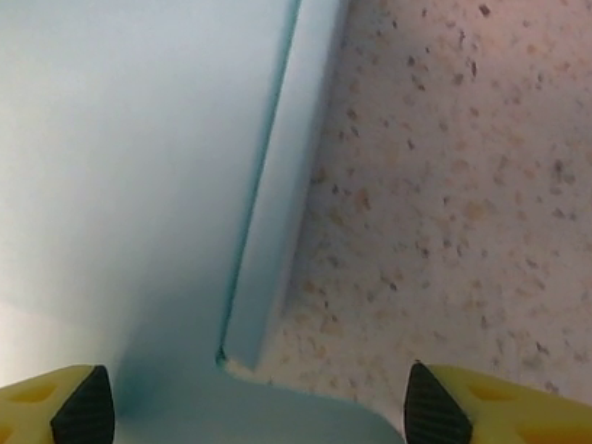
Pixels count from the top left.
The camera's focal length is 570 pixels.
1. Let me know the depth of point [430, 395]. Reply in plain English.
From the lens, point [430, 395] is about 86 millimeters away.
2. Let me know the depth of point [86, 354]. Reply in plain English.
From the lens, point [86, 354] is about 93 millimeters away.
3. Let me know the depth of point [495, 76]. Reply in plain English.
From the lens, point [495, 76] is about 128 millimeters away.
